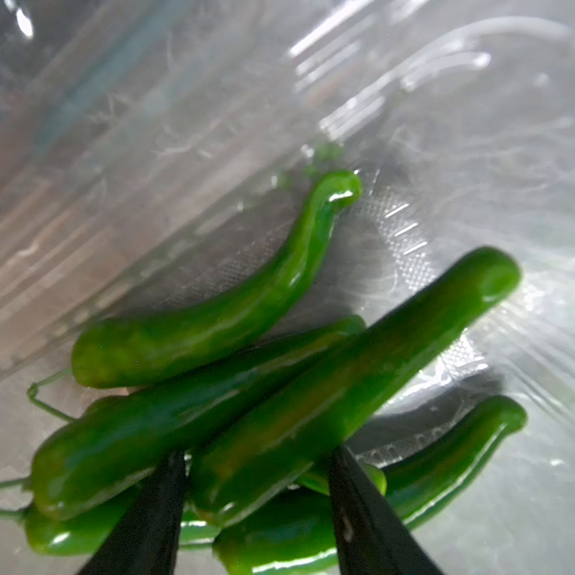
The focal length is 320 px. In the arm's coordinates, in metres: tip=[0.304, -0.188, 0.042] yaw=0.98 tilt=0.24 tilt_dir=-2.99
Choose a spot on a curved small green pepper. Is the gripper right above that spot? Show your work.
Curved small green pepper: at (111, 446)
Where the gripper would land: (260, 465)
Offset right in the image ≈ -0.041 m
Offset up in the image ≈ 0.009 m
Image right, in the arm's axes = (cos(yaw), sin(yaw)) = (cos(0.98), sin(0.98)) = (0.557, 0.830)
Image up, in the arm's axes = (-sin(yaw), cos(yaw)) = (-0.830, 0.557)
Move = offset right × image right + offset up × image up = -0.041 × (0.557, 0.830) + 0.009 × (-0.830, 0.557) = (-0.030, -0.029) m
Target = tip + move = (0.304, -0.188) + (-0.030, -0.029) = (0.274, -0.217) m
Distance to move = √((-0.030)² + (-0.029)²) = 0.042 m
Lined up (within 0.02 m)? 0.042 ≥ 0.02, so no
